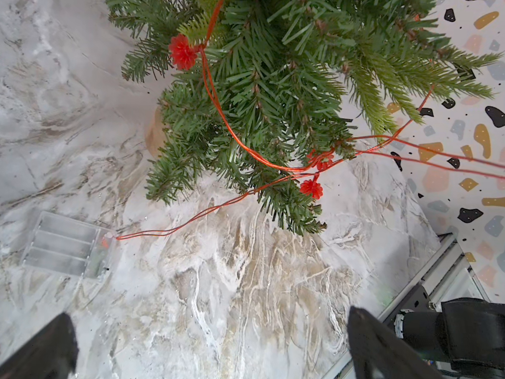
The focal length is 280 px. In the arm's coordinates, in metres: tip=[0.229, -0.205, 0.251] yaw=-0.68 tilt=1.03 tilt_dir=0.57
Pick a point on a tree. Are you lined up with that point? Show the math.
Tree: at (323, 28)
Where the gripper would land, going straight down: (104, 323)
Offset right in the image ≈ 0.045 m
Offset up in the image ≈ 0.123 m
Image right, in the arm's axes = (cos(yaw), sin(yaw)) = (cos(-0.68), sin(-0.68)) = (0.778, -0.629)
Image up, in the arm's axes = (-sin(yaw), cos(yaw)) = (0.629, 0.778)
Move = offset right × image right + offset up × image up = 0.045 × (0.778, -0.629) + 0.123 × (0.629, 0.778) = (0.112, 0.067) m
Goal = tip + move = (0.229, -0.205) + (0.112, 0.067) = (0.341, -0.138) m
Distance to move = √(0.112² + 0.067²) = 0.131 m
Lined up (within 0.02 m)? 0.131 ≥ 0.02, so no
